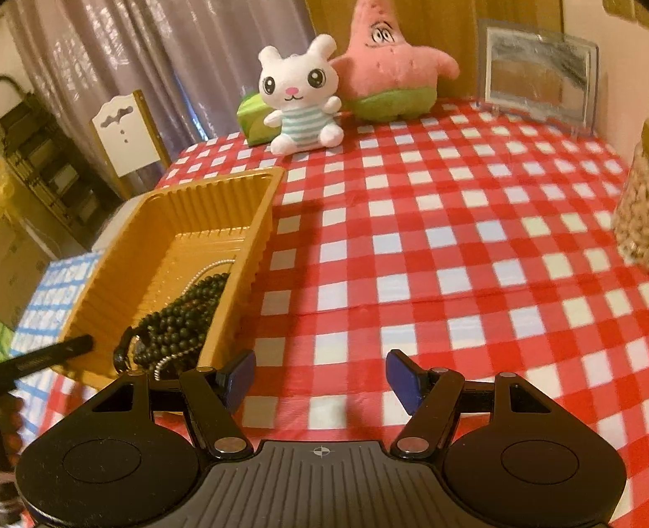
Prompt: Find the distance between the surface at (x=127, y=111) and the camera. Use centimeters.
Response: 109.7 centimetres

Prompt: How much distance separates the camera from the surface at (x=300, y=59)? Use centimeters.
Response: 38.8 centimetres

Prompt: From this vantage point, how far off is the surface at (x=466, y=219)? Use centimeters.
Response: 30.3 centimetres

Prompt: camera to the surface at (x=544, y=471) longer than camera to the surface at (x=572, y=315)?
Response: no

Prompt: Can you tell how far the surface at (x=94, y=91) is from the camera? Use centimeters.
Response: 120.9 centimetres

Prompt: distance from the surface at (x=543, y=237) to the surface at (x=544, y=471)? Use centimeters.
Response: 29.6 centimetres

Prompt: In this picture, how far from the camera is the surface at (x=543, y=237)? Use centimeters.
Response: 26.2 centimetres

Prompt: The surface at (x=127, y=111) to the surface at (x=466, y=219), how far? Use centimeters.
Response: 147.7 centimetres

